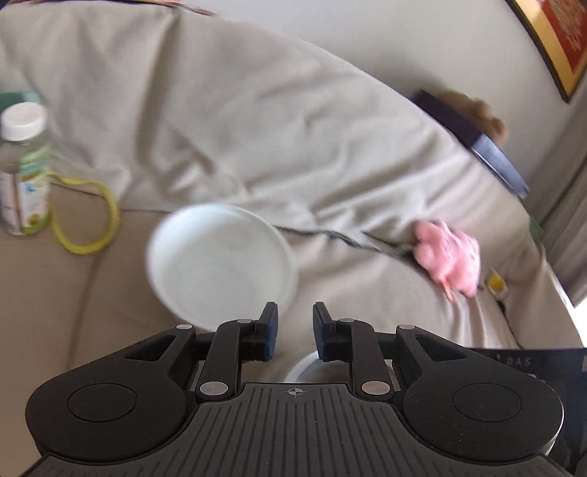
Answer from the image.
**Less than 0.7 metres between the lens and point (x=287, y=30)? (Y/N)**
Y

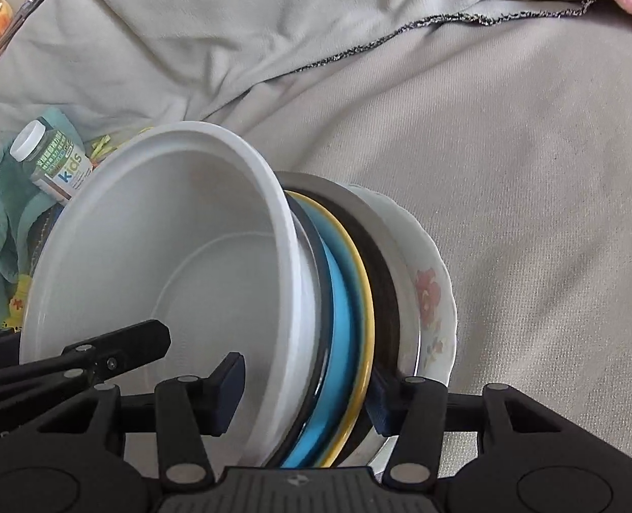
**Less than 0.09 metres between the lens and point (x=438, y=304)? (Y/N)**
N

